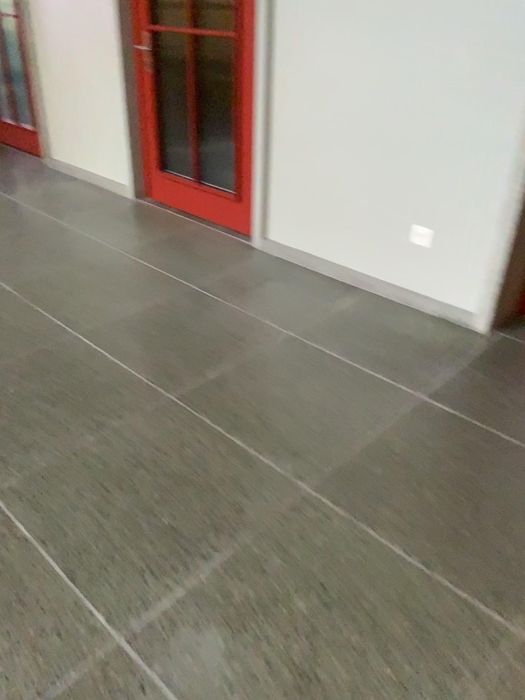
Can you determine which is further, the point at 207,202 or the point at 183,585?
the point at 207,202

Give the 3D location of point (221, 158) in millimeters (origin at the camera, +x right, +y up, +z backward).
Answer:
(-289, 1330, -4195)

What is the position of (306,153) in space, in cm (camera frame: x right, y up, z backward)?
(24, 100, -305)

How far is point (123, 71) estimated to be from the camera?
388 centimetres

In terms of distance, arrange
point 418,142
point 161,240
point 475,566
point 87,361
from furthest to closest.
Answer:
point 161,240 → point 418,142 → point 87,361 → point 475,566

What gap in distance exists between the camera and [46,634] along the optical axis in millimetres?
1378

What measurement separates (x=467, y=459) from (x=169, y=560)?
103 centimetres

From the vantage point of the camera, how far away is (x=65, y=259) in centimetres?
330

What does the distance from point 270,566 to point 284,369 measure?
95 centimetres

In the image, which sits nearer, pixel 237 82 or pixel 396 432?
pixel 396 432

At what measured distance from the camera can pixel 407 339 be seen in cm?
261

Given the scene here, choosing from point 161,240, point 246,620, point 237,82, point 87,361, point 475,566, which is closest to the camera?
point 246,620

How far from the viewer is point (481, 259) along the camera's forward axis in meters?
2.56

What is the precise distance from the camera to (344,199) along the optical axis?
9.77ft

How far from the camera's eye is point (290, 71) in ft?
9.60

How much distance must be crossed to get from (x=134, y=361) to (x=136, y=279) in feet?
2.65

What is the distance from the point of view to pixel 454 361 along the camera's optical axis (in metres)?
2.46

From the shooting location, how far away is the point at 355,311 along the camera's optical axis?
112 inches

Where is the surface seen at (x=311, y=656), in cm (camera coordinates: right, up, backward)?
(12, -73, -134)

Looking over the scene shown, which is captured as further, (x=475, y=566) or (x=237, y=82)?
(x=237, y=82)

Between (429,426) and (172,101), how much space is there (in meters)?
2.99

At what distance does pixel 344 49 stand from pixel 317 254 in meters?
1.02

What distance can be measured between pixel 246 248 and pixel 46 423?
1.81 meters
